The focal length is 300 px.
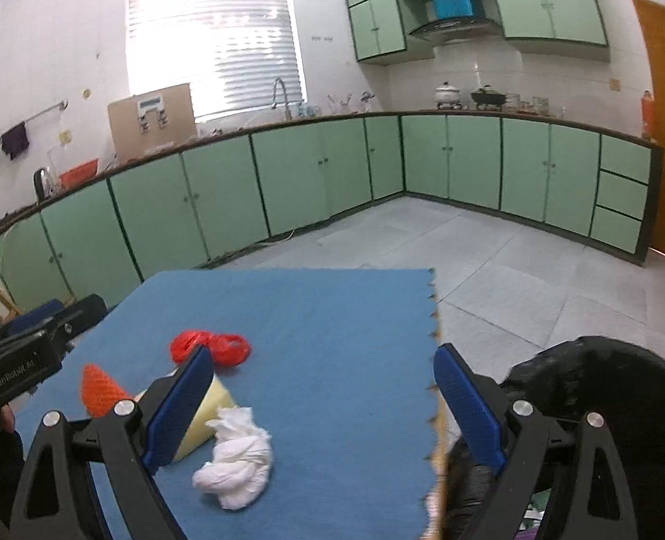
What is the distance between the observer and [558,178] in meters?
1.387

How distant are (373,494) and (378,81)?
3221mm

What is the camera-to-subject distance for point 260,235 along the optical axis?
72.00 inches

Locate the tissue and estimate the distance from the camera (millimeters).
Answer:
(235, 464), 177 millimeters

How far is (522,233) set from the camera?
5.332 ft

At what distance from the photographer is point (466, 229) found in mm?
1767

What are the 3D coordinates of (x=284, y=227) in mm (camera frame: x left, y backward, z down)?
(318, -1916, -282)

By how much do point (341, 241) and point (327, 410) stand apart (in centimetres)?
162.1

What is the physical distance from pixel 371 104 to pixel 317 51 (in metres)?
0.785

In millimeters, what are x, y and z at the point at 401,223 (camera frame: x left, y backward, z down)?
(-479, -1979, -321)

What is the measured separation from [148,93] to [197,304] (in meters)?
1.625

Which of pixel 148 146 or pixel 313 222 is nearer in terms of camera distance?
pixel 148 146

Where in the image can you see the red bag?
(211, 347)

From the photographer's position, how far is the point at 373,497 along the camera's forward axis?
0.168 meters

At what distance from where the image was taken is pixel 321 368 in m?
0.298

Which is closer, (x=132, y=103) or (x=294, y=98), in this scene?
(x=132, y=103)

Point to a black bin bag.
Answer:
[611, 411]

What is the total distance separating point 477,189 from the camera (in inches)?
76.33

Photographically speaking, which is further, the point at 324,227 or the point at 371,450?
the point at 324,227

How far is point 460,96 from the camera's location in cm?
207.1
